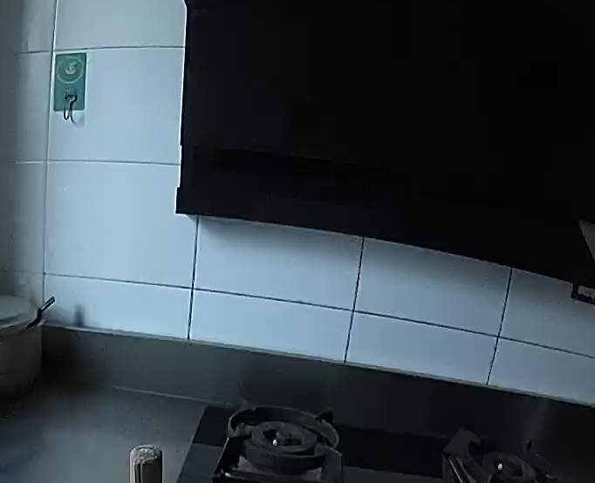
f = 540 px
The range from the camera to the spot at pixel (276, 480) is 76 centimeters.
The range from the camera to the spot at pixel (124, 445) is 81 centimeters.
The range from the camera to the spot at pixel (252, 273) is 106 centimeters.
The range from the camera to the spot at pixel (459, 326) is 108 centimeters.
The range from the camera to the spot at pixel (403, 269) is 107 centimeters.
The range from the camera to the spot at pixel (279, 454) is 79 centimeters.
